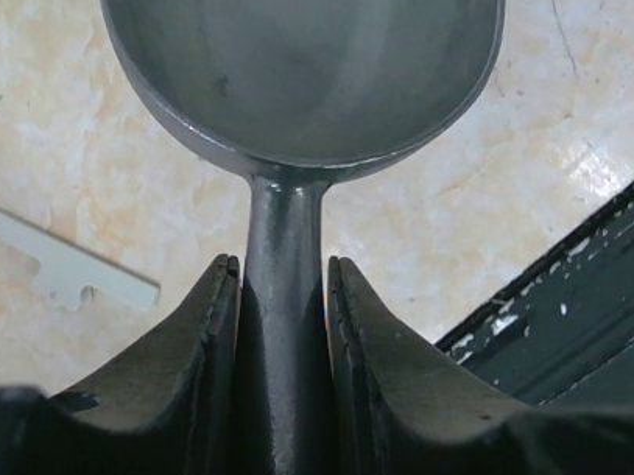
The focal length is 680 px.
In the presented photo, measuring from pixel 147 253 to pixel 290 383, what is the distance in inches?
15.51

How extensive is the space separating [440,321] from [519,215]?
0.281 feet

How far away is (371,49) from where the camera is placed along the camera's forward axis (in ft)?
0.502

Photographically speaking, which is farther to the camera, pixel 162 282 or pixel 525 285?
pixel 162 282

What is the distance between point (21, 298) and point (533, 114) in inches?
16.24

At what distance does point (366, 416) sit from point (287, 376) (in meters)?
0.030

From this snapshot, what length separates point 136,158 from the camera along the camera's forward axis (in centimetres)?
46.5

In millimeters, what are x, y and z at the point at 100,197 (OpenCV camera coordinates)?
(-159, -30, 485)

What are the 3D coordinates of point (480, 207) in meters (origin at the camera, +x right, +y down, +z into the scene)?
(0.097, -0.018, 0.405)

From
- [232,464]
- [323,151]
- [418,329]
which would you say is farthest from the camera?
[418,329]

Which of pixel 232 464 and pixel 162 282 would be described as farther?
pixel 162 282

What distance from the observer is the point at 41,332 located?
544 mm

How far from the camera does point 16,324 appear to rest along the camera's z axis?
54.9cm

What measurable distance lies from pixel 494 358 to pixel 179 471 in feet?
1.265

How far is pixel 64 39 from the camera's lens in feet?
1.485

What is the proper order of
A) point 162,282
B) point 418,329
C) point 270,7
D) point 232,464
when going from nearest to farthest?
point 232,464, point 270,7, point 418,329, point 162,282

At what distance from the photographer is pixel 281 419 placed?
11.0cm

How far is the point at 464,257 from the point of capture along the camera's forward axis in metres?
0.418

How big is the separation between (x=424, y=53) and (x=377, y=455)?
0.322ft

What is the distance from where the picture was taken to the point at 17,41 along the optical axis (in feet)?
1.525

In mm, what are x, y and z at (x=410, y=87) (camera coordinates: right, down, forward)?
(20, -32, 145)

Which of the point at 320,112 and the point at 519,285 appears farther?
the point at 519,285

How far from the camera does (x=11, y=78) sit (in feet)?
1.563
